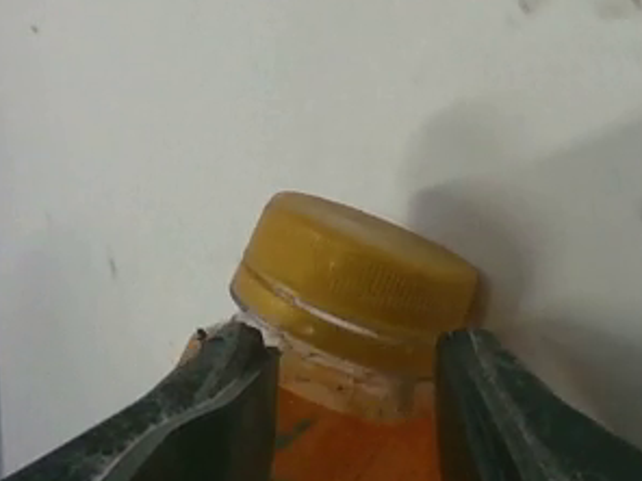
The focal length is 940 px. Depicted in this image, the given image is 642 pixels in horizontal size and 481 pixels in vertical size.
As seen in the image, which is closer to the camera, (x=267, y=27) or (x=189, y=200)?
(x=267, y=27)

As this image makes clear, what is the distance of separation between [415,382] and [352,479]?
0.018 meters

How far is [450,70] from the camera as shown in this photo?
6.89 inches

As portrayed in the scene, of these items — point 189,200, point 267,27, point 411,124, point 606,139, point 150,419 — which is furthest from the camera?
point 189,200

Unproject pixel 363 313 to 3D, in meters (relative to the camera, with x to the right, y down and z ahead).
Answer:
(0.007, 0.011, 0.147)

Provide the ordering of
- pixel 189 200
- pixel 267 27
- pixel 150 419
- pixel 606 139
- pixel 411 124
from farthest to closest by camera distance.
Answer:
pixel 189 200 > pixel 267 27 > pixel 411 124 > pixel 606 139 > pixel 150 419

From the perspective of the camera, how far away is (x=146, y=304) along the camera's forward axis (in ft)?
1.130

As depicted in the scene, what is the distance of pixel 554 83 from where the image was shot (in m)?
0.149

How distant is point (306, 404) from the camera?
146 mm

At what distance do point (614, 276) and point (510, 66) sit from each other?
0.042 metres

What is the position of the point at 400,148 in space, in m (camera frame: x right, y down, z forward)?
(0.016, -0.019, 0.190)

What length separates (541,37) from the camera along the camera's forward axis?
152 mm

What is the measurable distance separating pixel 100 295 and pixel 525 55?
281mm

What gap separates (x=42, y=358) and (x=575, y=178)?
414mm

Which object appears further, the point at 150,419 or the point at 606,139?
the point at 606,139

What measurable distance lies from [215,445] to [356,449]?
5.6 centimetres

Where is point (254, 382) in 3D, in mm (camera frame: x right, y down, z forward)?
(-8, 18, 118)

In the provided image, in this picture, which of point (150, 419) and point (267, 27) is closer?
point (150, 419)

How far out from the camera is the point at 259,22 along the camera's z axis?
0.816ft

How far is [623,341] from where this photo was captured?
5.45 inches

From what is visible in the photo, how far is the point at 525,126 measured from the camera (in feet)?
0.512

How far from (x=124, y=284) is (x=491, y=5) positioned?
0.239m

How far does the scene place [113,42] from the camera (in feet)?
1.216
